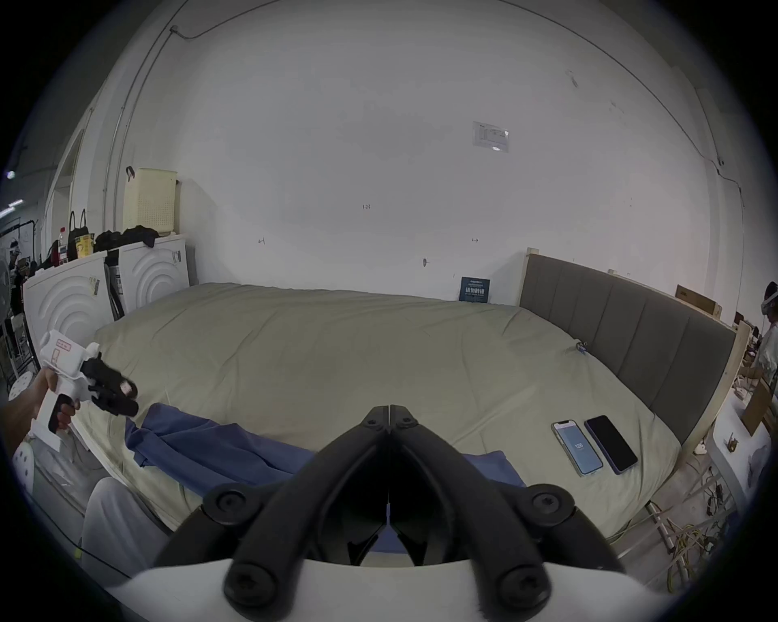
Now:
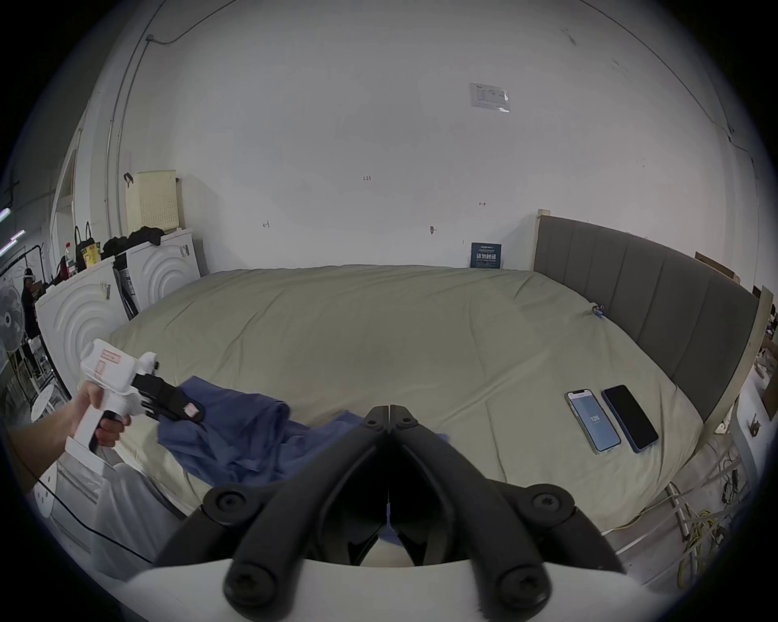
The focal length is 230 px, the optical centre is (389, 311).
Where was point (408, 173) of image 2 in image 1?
[407, 205]
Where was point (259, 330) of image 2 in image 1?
[254, 351]
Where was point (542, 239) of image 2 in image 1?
[530, 277]
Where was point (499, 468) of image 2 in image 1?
hidden
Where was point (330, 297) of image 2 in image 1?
[325, 322]
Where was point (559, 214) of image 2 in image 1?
[548, 254]
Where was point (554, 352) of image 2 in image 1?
[541, 386]
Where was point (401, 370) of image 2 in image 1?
[400, 401]
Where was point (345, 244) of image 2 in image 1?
[339, 269]
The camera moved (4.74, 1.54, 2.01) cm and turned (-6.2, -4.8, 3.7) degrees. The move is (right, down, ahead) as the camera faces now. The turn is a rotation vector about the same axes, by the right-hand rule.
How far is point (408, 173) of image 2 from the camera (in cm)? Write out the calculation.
Same point in image 1: (407, 205)
Lens distortion: too large to triangulate
Depth: about 104.7 cm
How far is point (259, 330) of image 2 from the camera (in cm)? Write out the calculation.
Same point in image 1: (254, 351)
Lens distortion: too large to triangulate
Depth: about 57.9 cm
